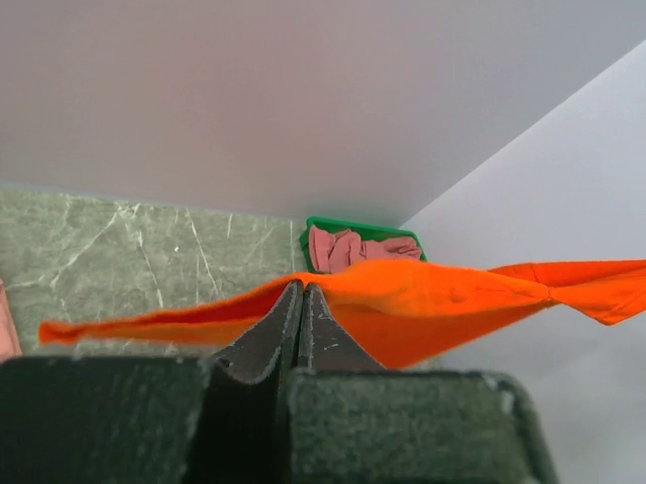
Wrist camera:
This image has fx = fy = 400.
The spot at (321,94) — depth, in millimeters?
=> about 606 mm
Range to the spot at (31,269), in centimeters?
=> about 53.2 cm
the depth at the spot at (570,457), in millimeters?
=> about 767 mm
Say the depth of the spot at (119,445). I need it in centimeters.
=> about 3.0 cm
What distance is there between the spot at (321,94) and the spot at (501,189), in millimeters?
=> about 515 mm
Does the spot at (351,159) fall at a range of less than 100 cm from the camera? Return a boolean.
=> true
